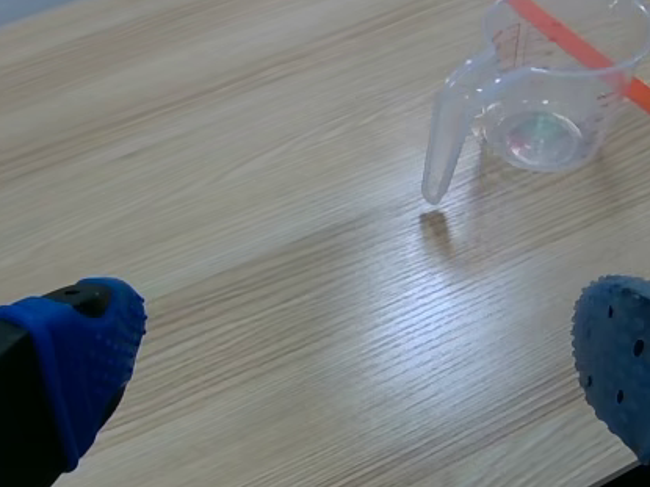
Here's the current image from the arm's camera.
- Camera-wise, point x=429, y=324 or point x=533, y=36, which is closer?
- Point x=429, y=324 is closest.
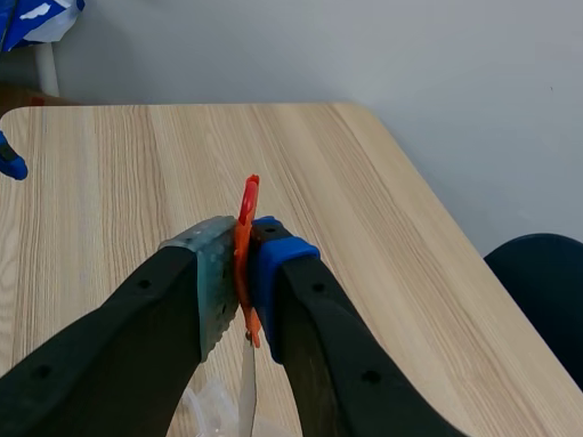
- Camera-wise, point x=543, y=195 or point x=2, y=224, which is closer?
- Point x=2, y=224 is closest.
